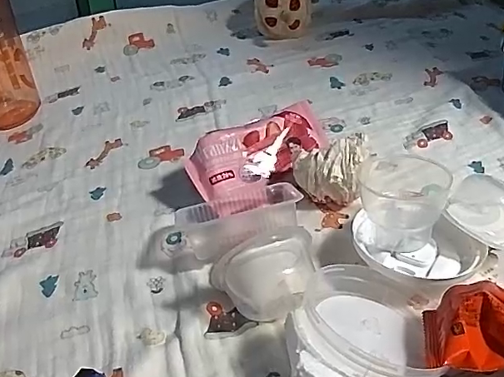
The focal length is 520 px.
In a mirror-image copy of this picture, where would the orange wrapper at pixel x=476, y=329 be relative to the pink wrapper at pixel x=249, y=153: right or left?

Left

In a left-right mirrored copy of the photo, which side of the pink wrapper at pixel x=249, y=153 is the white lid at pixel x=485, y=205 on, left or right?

Left

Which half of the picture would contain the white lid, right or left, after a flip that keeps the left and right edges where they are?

Right

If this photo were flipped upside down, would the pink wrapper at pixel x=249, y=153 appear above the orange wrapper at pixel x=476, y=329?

No

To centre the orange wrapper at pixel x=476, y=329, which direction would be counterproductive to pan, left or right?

Left

